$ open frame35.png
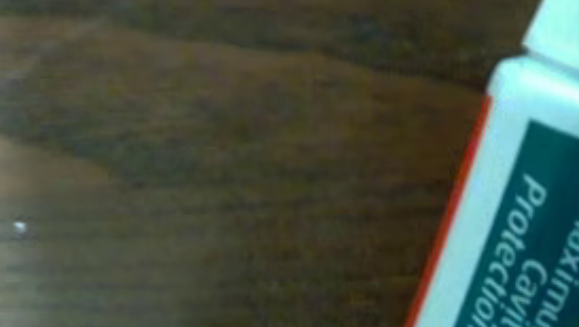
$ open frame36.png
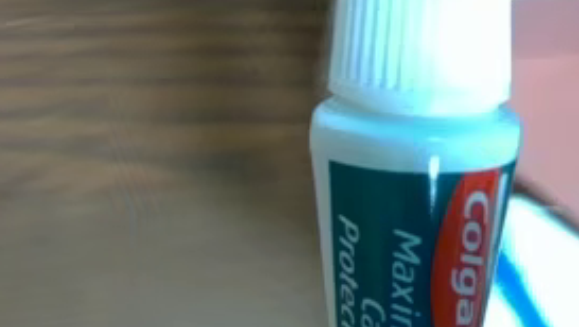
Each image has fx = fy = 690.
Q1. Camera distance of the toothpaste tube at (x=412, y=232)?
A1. The camera is 5.7 centimeters from the toothpaste tube at (x=412, y=232).

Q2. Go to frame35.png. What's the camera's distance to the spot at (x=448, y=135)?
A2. Estimated at 8.5 centimeters.

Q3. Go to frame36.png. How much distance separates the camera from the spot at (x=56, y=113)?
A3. I'd estimate 28.9 centimeters.

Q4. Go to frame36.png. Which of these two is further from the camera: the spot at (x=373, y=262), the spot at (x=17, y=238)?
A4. That's the spot at (x=17, y=238).

